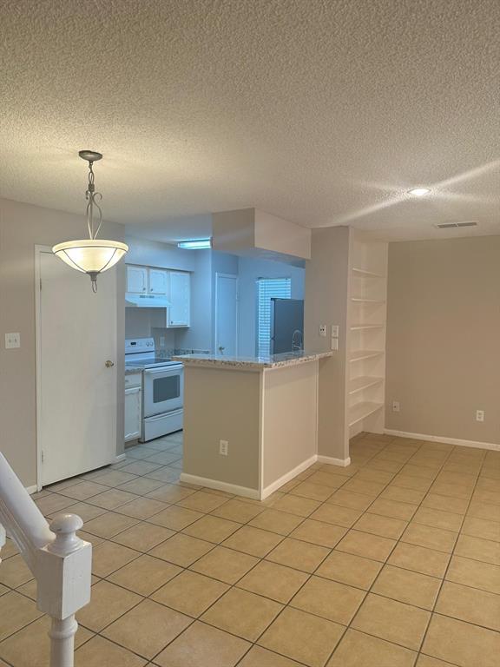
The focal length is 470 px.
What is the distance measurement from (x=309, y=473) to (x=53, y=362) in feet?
7.99

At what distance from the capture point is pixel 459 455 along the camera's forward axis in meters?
4.91

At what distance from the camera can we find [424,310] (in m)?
5.46

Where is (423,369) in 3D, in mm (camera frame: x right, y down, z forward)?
(2008, 418, 5492)

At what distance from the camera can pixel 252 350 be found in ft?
22.9

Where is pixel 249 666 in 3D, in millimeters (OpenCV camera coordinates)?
(-2, 1371, 1951)

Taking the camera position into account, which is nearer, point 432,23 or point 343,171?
point 432,23

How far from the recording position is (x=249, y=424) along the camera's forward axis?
375 cm

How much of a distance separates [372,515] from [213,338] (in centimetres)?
352

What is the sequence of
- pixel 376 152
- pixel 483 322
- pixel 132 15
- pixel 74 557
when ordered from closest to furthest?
pixel 74 557
pixel 132 15
pixel 376 152
pixel 483 322

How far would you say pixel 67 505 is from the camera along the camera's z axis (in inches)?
141

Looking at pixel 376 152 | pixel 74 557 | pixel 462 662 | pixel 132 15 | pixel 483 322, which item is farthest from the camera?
pixel 483 322

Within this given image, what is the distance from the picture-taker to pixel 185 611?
2.31 m

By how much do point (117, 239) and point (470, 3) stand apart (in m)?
3.74

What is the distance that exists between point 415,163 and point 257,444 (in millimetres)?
2293

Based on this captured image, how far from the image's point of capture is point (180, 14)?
4.35ft

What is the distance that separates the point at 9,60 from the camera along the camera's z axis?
5.15 feet

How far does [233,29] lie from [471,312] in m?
4.57

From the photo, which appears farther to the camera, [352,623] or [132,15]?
[352,623]

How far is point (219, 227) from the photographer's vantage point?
13.0 ft

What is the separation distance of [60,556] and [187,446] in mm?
3260

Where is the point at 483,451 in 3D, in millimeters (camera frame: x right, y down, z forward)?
(2506, 1260, 5074)

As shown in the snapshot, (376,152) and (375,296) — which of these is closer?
(376,152)
